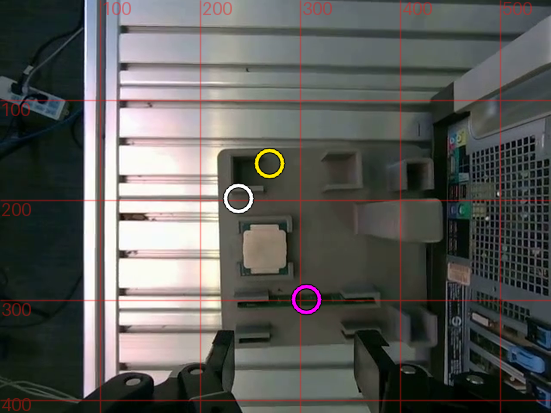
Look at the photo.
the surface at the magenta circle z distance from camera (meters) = 0.35
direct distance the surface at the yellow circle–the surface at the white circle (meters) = 0.05
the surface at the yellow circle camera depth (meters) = 0.36
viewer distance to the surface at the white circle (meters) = 0.35
